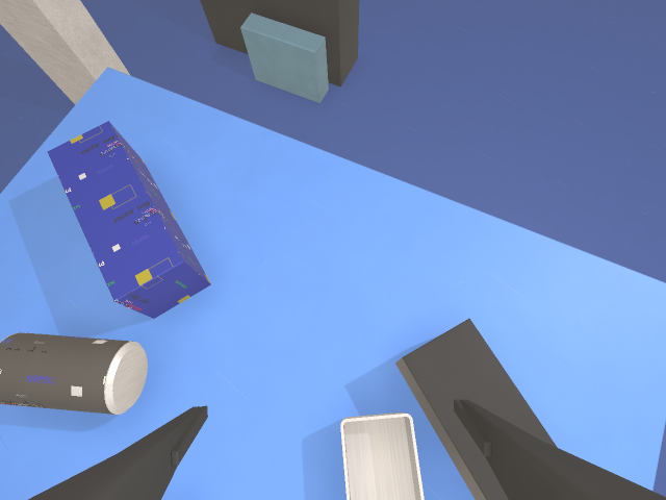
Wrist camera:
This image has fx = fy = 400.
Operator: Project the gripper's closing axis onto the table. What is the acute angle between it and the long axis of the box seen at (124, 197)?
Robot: Approx. 59 degrees
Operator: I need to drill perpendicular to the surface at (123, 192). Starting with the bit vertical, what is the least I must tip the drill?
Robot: Approx. 0 degrees
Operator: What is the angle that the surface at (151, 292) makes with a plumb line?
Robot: Approx. 0 degrees
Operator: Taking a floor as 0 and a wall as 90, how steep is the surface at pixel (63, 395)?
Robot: Approx. 37 degrees
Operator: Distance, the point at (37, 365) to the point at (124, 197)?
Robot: Approx. 6.6 inches
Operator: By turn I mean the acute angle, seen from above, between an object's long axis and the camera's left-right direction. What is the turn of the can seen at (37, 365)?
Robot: Approx. 5 degrees
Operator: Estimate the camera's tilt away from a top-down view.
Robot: Approx. 21 degrees
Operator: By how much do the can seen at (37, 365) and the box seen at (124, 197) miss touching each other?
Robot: Approx. 1.1 inches
